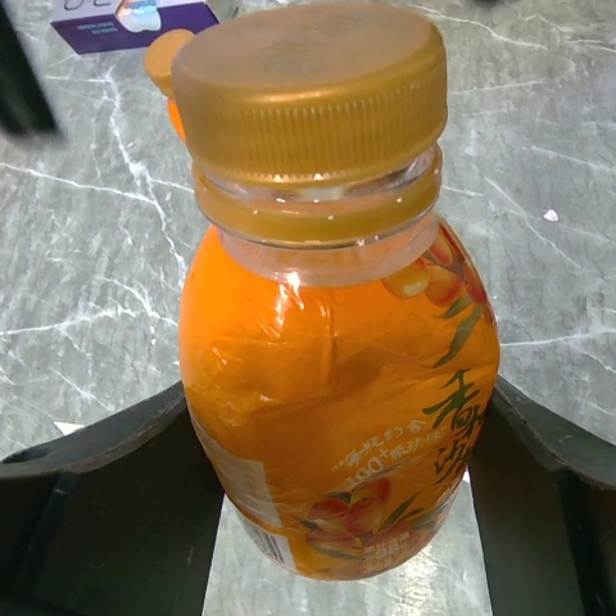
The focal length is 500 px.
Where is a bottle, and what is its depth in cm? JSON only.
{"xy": [340, 339], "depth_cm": 8.0}
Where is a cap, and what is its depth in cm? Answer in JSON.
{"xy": [306, 95], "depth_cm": 5.8}
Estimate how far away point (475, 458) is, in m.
0.129
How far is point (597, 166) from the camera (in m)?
0.343
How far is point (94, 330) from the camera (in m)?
0.403
